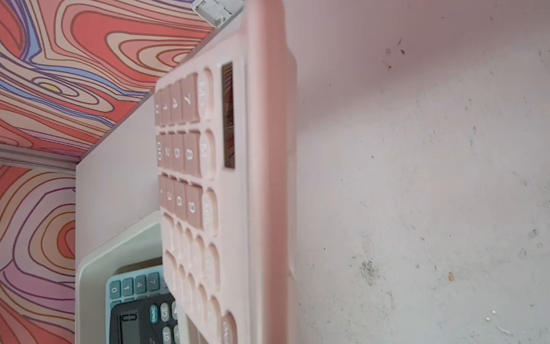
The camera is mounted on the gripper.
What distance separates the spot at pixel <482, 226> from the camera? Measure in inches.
9.9 in

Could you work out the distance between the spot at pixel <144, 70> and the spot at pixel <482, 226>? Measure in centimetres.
59.1 cm

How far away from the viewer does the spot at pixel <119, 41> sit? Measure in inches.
21.7 in

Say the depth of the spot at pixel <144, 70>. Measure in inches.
24.4 in

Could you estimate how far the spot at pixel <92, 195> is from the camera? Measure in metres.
0.746 m

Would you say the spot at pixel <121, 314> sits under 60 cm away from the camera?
Yes

